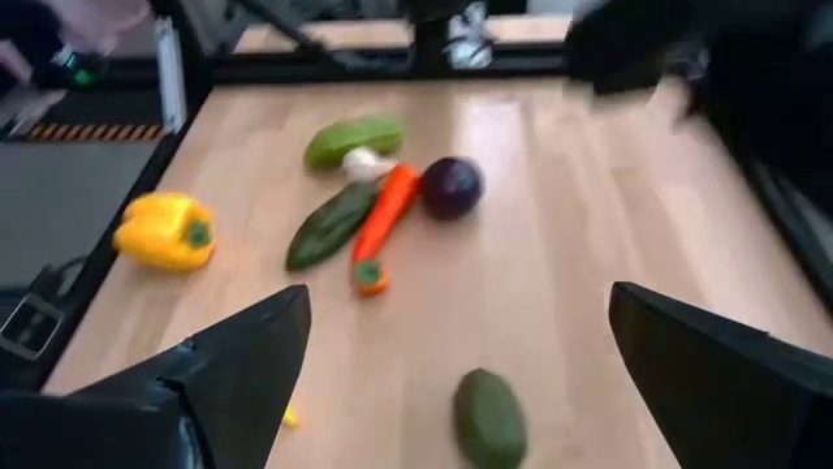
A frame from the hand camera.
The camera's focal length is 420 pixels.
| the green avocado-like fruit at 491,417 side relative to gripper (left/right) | right |
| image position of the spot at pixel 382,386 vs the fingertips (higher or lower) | lower |
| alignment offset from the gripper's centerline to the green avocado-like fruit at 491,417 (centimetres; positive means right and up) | [4.5, -17.4] |
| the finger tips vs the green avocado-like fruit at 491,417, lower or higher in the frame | higher |
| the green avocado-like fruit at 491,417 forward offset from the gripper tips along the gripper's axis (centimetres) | 14.2 |
